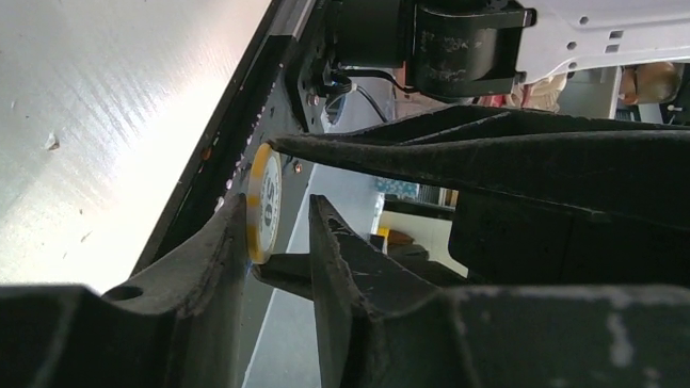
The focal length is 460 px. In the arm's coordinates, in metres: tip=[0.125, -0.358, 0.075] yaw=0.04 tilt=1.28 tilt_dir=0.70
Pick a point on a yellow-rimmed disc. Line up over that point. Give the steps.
Yellow-rimmed disc: at (262, 189)
Spot straight below the gripper: (278, 203)
Offset right in the image ≈ -0.012 m
Offset up in the image ≈ 0.008 m
Image right, in the arm's axes = (cos(yaw), sin(yaw)) = (cos(0.04), sin(0.04)) = (0.999, 0.040)
Image up, in the arm's axes = (-sin(yaw), cos(yaw)) = (-0.040, 0.999)
Move = offset right × image right + offset up × image up = -0.012 × (0.999, 0.040) + 0.008 × (-0.040, 0.999) = (-0.012, 0.008) m
Target = tip + move = (0.125, -0.358) + (-0.012, 0.008) = (0.113, -0.350) m
Distance to move = √((-0.012)² + 0.008²) = 0.014 m
Already lined up (within 0.02 m)? 0.014 < 0.02, so yes
